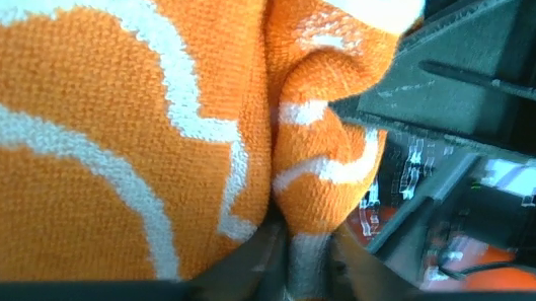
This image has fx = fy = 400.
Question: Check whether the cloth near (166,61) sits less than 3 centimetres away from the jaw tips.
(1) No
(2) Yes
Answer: 1

